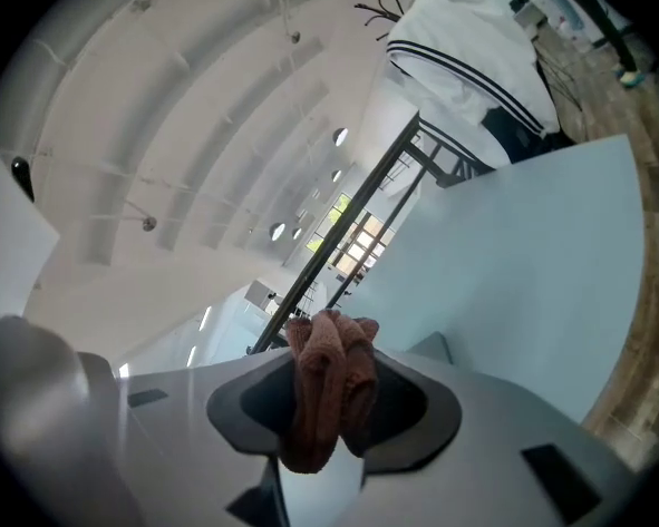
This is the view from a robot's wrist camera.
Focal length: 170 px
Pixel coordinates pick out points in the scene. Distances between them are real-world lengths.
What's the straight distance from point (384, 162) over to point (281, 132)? That's roughly 13.5 ft.
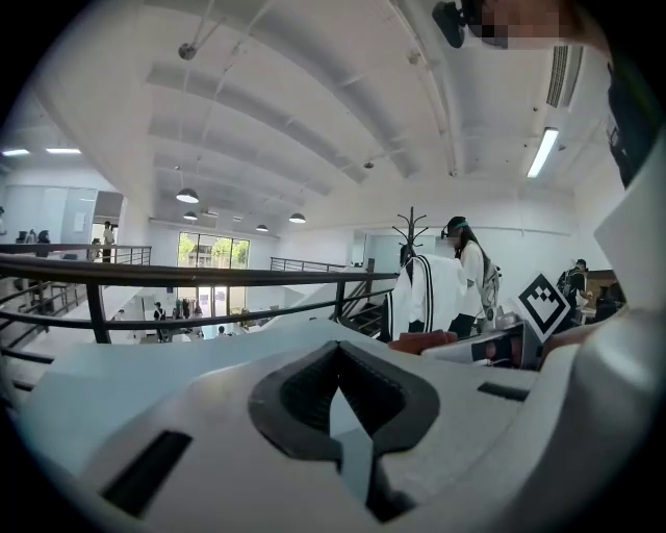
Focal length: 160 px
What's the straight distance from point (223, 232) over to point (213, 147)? That's roughly 12.0 ft.
